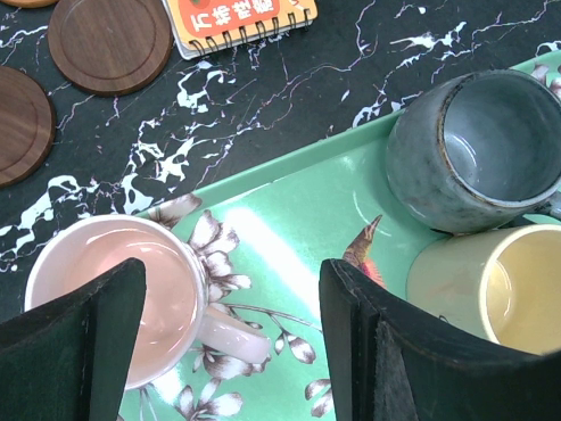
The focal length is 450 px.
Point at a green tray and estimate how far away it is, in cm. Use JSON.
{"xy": [223, 419], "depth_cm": 30.3}
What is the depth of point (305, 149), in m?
0.311
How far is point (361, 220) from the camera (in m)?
0.323
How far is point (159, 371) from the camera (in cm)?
21.8
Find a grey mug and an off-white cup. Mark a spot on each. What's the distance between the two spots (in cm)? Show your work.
Grey mug: pixel (480, 148), depth ≈ 31.6 cm
Off-white cup: pixel (531, 288), depth ≈ 29.3 cm
Offset in the image plane ≈ 9.8 cm
Depth offset = 31.6 − 29.3 = 2.3 cm
Distance = √(offset in the image plane² + depth offset²) = √(9.8² + 2.3²) = 10.1 cm
